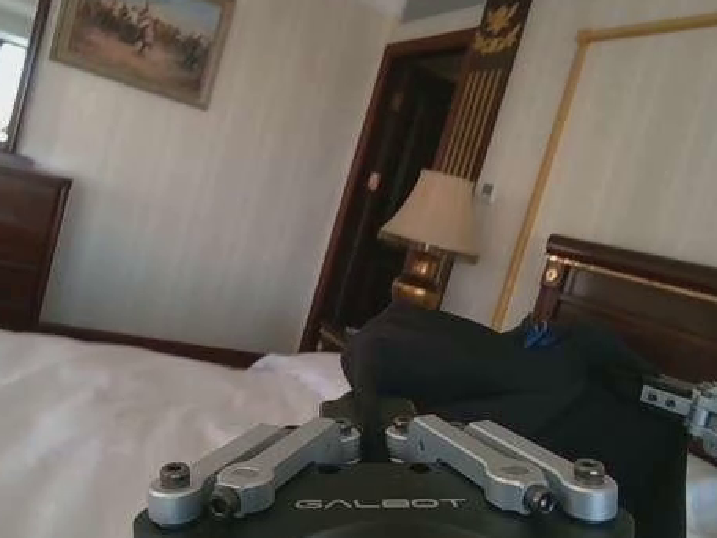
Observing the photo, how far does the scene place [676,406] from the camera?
14.72 inches

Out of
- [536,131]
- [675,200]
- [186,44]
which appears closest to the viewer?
[675,200]

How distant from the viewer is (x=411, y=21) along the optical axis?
357.5 centimetres

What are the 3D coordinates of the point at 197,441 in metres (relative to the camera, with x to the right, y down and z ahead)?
(-0.269, 0.288, 1.022)

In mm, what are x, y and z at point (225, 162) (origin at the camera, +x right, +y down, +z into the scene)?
(-745, -593, 3434)

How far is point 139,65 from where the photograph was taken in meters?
3.093

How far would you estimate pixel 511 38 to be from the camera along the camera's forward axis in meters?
2.787

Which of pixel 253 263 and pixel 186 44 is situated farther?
pixel 253 263

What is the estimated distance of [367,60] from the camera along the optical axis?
3.737 metres

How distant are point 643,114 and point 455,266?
0.999 metres

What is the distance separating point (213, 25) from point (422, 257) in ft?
5.630

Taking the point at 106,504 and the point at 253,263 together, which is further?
the point at 253,263

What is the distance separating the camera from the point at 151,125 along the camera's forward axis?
3197 millimetres

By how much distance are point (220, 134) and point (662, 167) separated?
2231mm

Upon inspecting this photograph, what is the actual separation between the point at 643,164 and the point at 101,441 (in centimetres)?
192.6

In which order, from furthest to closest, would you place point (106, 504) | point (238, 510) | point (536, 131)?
point (536, 131), point (106, 504), point (238, 510)

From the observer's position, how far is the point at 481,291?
264.5cm

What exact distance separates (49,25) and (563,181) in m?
2.438

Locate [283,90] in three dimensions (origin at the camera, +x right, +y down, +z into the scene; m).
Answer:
(-0.429, -1.018, 3.516)

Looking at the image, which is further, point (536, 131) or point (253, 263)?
point (253, 263)

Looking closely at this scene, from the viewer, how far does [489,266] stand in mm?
2639

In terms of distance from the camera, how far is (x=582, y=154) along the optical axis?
2.360 m

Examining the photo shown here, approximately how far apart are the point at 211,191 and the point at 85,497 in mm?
2807
